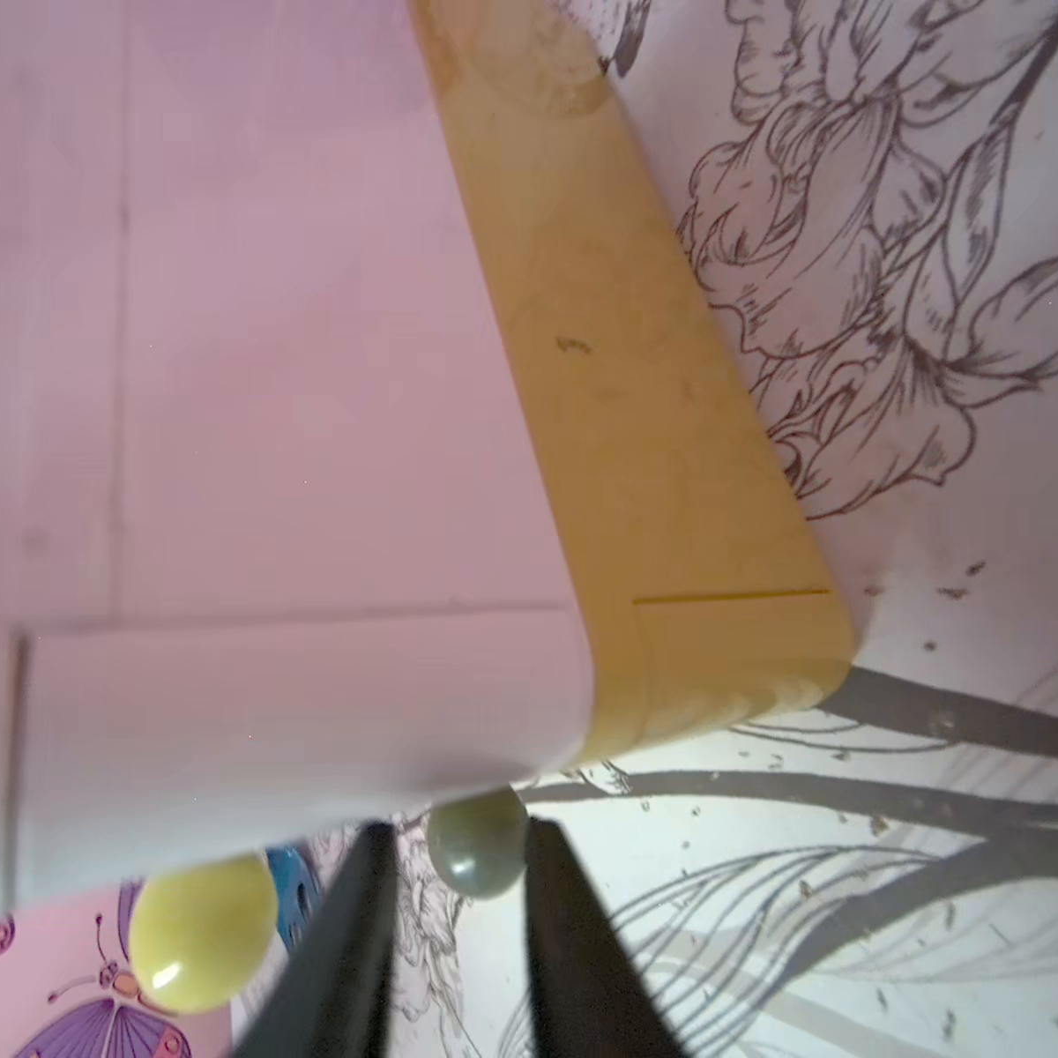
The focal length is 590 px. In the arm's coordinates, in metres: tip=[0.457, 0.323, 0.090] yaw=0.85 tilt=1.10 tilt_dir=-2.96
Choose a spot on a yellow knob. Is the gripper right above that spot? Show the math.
Yellow knob: pixel (205, 912)
Spot straight below the gripper: (749, 781)
Offset right in the picture: about -0.053 m
Offset up in the picture: about -0.021 m
Picture right, in the arm's axes = (cos(yaw), sin(yaw)) = (cos(0.85), sin(0.85)) = (0.660, 0.751)
Picture up, in the arm's axes = (-sin(yaw), cos(yaw)) = (-0.751, 0.660)
Move = offset right * picture right + offset up * picture up = -0.053 * (0.660, 0.751) + (-0.021) * (-0.751, 0.660) = (-0.019, -0.054) m
Goal = tip + move = (0.457, 0.323) + (-0.019, -0.054) = (0.438, 0.269) m
Distance to move = sqrt((-0.019)^2 + (-0.054)^2) = 0.057 m
Lined up (within 0.02 m)? 0.057 >= 0.02, so no
